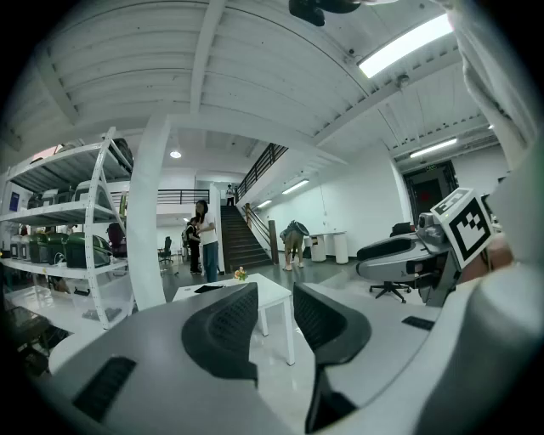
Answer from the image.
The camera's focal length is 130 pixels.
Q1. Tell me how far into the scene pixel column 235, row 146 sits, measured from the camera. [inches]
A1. 240.4 inches

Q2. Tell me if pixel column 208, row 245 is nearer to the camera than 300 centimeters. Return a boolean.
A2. true

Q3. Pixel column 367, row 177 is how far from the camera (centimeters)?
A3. 244.2 centimeters

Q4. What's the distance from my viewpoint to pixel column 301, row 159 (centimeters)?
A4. 253.2 centimeters

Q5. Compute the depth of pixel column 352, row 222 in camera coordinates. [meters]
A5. 2.848 meters

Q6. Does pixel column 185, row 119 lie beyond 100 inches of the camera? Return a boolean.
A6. false

